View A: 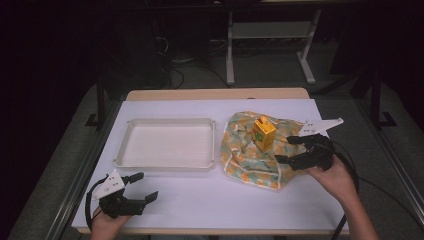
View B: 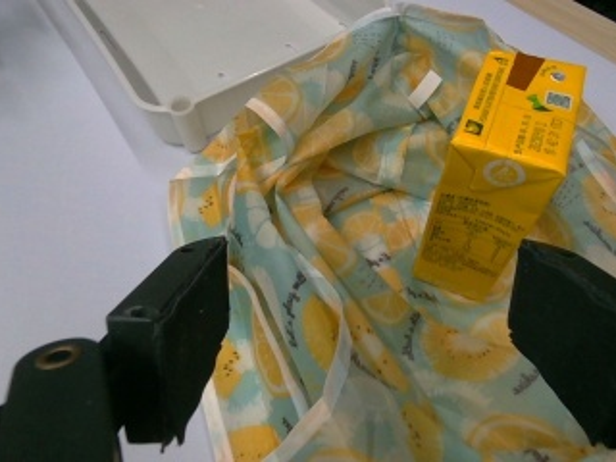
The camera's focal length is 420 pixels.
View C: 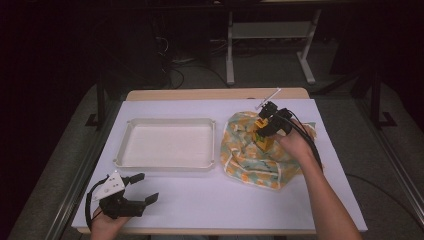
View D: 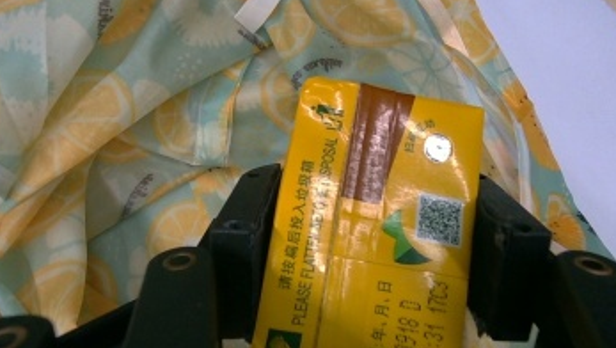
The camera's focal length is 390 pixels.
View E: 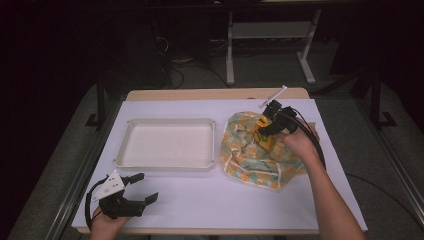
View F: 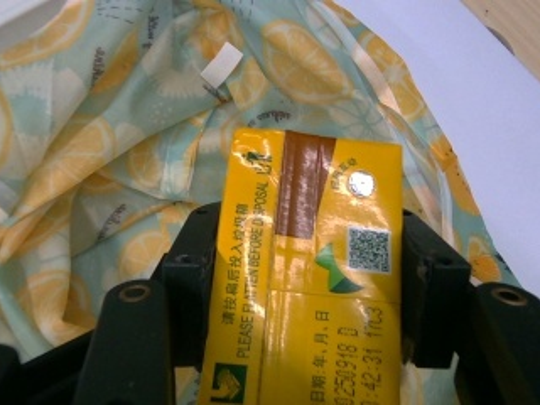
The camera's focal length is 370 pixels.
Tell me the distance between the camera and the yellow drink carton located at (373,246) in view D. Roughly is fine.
3 in

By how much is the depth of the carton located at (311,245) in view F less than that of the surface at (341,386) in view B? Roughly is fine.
3 in

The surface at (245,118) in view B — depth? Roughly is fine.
9 in

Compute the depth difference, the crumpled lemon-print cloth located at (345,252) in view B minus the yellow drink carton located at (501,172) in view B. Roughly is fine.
2 in

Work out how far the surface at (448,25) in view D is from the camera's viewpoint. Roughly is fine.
7 in

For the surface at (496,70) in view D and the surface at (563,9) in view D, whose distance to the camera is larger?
the surface at (563,9) in view D

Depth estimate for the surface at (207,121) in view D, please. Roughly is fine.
6 in

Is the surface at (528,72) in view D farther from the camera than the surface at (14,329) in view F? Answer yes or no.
yes

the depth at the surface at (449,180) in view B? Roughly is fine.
6 in

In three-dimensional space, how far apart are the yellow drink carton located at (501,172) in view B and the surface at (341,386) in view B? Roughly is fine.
4 in

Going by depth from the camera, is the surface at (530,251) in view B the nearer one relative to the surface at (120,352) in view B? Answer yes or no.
no

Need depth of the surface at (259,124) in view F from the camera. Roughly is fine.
7 in

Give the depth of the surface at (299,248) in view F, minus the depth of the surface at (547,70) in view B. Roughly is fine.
-3 in

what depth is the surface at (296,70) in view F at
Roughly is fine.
7 in

